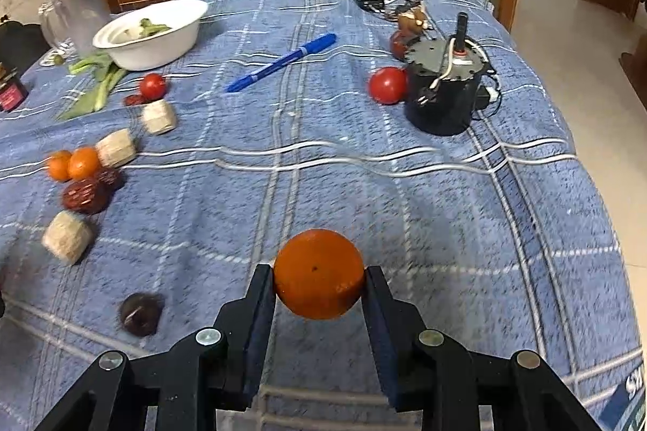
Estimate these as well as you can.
How far does the orange at (318, 272) sit from the blue checked cloth at (488, 225)? Answer in a sentence. It comes to 125 millimeters.
When you look at this photo, can you tell me which of the two, the blue checked cloth or the white bowl, is positioned farther away from the camera that took it? Answer in a sentence. My answer is the white bowl.
Before I do anything, I need to know how wide the orange at (318, 272) is. Answer in a sentence. My estimate is 31 millimeters.
